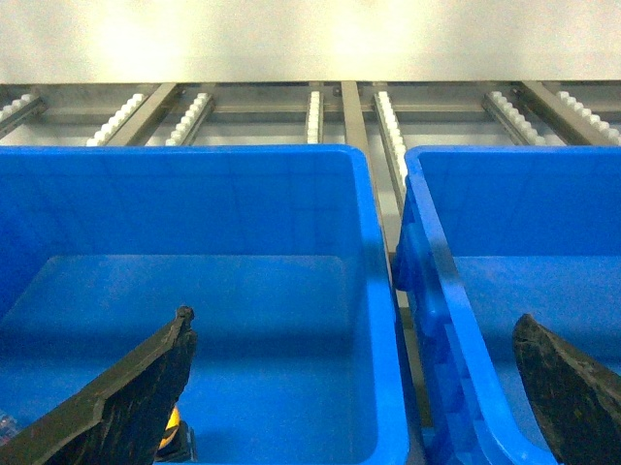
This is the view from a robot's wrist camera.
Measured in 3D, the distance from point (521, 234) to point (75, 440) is 52.8 centimeters.
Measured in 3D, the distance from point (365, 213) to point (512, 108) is 74.0 centimeters.
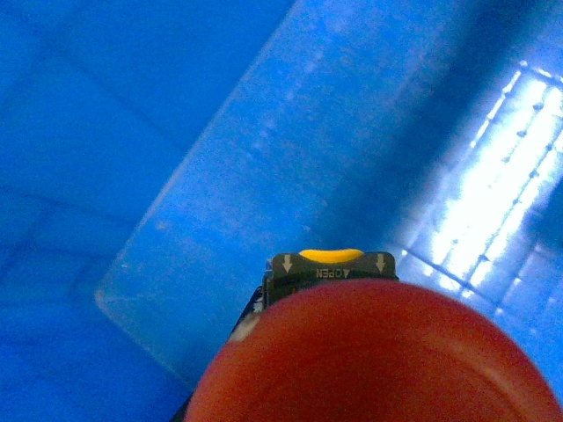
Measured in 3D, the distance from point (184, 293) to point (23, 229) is 10.3 centimeters.
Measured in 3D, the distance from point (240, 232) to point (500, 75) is 21.8 centimeters.
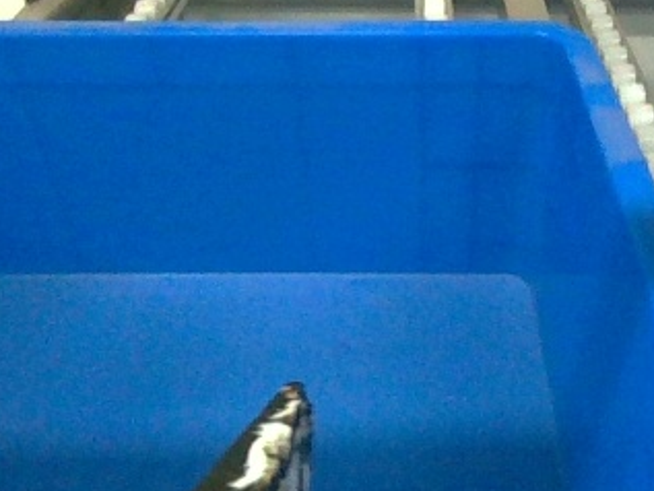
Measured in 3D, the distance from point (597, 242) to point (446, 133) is 12.5 centimeters.
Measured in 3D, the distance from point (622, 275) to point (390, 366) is 17.7 centimeters.
